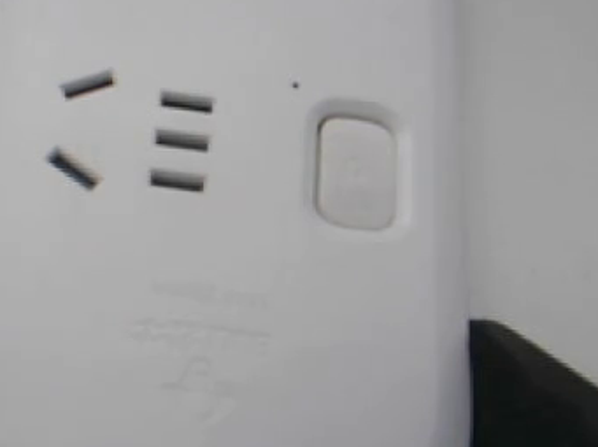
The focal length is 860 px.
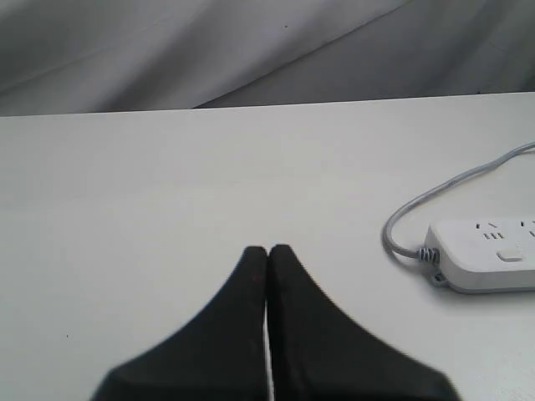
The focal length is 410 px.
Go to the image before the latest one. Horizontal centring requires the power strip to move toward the right.
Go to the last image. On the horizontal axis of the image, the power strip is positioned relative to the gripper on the right.
